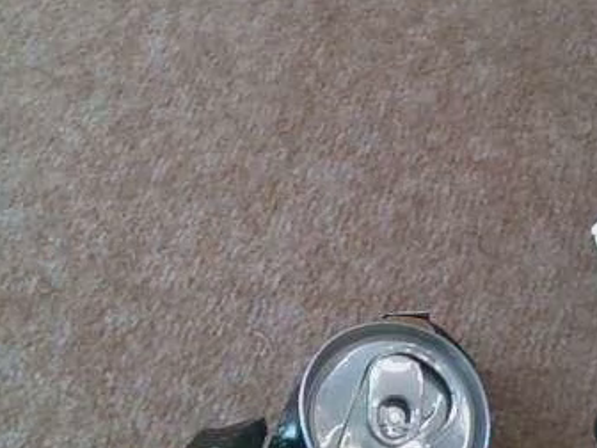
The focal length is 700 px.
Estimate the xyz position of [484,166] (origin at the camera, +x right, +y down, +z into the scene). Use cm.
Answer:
(6.9, -2.2, 25.4)

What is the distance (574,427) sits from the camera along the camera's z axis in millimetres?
211

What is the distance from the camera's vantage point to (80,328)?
0.260 meters

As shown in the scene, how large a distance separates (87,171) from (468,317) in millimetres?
158

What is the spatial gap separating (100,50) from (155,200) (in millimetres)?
77

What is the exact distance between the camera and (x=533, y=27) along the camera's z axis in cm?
27.5

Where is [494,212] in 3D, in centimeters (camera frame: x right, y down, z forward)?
(7.1, -0.4, 24.6)

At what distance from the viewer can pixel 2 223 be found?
284 mm

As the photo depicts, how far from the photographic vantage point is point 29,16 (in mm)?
324

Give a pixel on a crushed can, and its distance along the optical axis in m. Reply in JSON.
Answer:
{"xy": [393, 408], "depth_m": 0.190}

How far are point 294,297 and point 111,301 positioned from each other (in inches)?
2.64

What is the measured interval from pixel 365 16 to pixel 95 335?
0.537ft

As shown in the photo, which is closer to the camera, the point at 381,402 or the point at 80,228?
the point at 381,402

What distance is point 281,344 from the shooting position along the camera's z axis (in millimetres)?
242

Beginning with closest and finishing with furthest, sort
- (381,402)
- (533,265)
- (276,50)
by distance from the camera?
(381,402)
(533,265)
(276,50)

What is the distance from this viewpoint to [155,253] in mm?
266

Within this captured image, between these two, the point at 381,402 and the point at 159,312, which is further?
the point at 159,312

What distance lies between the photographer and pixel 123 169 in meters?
0.283
